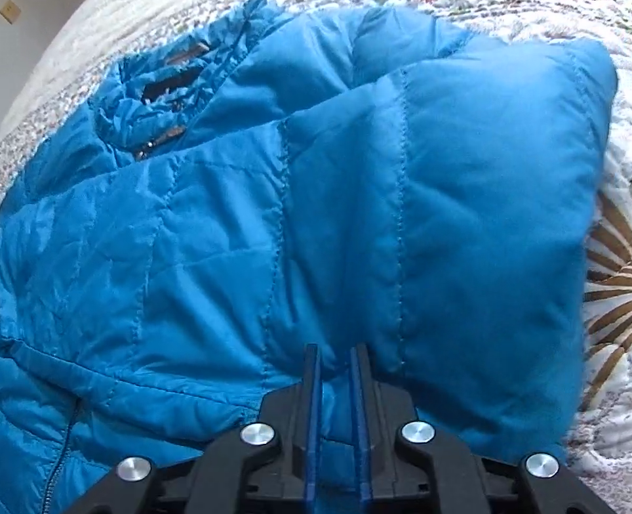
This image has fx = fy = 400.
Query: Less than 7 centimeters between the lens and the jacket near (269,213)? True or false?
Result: False
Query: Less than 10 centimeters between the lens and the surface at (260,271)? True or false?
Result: False
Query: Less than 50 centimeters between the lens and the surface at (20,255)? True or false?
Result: True
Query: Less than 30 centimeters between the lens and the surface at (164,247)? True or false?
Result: True
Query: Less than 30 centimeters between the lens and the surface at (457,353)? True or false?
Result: True
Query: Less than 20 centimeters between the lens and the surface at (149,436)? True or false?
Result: True
